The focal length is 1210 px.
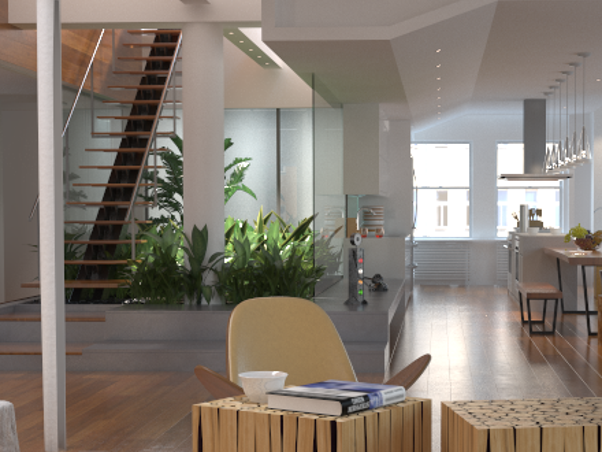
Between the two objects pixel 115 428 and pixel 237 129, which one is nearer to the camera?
pixel 115 428

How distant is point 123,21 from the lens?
964cm

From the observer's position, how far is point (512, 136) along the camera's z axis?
59.0 ft

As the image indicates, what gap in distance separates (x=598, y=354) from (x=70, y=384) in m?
4.00

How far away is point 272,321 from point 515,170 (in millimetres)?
13524

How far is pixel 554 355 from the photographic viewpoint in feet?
30.0

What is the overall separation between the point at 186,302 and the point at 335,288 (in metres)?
2.21

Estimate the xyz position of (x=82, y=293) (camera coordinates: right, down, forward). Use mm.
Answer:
(-1809, 567, 10224)

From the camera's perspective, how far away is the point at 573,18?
29.3 ft

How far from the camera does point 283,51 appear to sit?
29.3 feet

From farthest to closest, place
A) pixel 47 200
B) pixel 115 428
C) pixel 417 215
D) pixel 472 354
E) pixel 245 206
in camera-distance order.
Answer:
pixel 417 215 → pixel 245 206 → pixel 472 354 → pixel 115 428 → pixel 47 200

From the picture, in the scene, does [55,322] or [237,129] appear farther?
[237,129]

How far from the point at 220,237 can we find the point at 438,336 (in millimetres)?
2244

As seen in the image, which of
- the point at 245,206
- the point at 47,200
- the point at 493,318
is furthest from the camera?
the point at 245,206

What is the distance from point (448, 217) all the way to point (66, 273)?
28.4 ft

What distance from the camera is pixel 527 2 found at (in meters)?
8.26

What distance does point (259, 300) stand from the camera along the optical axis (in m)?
5.12

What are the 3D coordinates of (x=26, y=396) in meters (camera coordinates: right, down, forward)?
(-1.63, 1.02, 7.32)

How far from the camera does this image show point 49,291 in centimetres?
559

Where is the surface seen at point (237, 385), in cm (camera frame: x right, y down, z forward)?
(-23, 58, 438)

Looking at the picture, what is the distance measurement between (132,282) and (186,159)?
3.55 ft

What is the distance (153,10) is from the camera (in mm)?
9617
